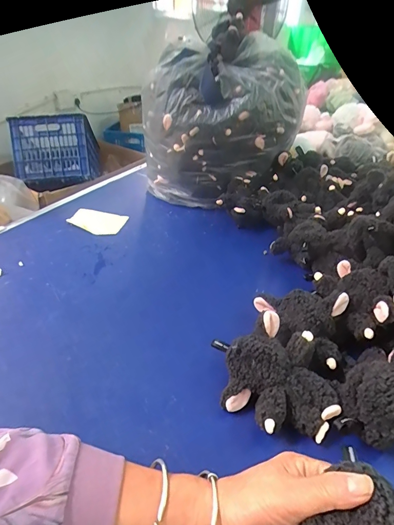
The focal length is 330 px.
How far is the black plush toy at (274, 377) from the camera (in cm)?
39.4
